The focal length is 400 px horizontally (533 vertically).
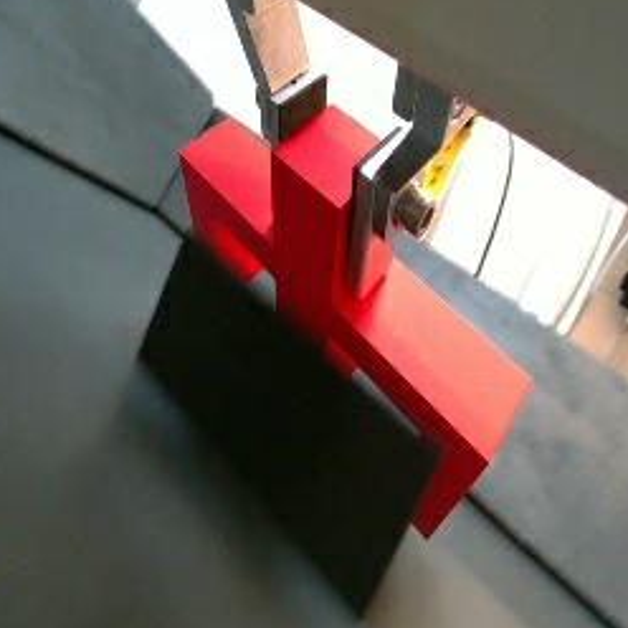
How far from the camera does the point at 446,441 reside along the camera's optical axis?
0.127 meters

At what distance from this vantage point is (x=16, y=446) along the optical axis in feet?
0.311

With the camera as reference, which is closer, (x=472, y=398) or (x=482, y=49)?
(x=482, y=49)

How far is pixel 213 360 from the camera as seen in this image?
6.11 inches

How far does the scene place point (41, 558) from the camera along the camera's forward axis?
7.8cm

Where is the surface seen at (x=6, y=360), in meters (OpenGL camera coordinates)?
(-0.093, -0.011, -0.116)

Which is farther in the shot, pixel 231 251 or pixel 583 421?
pixel 583 421

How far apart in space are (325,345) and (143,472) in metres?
0.073

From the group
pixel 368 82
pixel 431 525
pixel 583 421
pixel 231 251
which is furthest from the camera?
pixel 368 82

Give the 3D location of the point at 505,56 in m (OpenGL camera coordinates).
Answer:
(0.028, 0.029, -0.059)

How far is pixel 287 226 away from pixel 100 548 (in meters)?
0.089

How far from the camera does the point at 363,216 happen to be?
4.57 inches

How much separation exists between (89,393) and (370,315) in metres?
0.098

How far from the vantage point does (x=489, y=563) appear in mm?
240

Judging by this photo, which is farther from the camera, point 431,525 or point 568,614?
point 568,614

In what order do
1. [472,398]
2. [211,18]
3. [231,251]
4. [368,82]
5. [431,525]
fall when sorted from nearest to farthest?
1. [472,398]
2. [431,525]
3. [231,251]
4. [368,82]
5. [211,18]

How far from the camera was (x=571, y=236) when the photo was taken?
19.19 inches

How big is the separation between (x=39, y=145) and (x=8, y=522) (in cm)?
36.6

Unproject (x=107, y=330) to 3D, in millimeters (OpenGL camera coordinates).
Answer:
(-92, -6, -173)

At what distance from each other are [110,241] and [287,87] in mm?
207

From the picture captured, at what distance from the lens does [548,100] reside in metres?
0.058

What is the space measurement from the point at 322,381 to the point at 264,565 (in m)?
0.047

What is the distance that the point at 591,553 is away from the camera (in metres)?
0.306
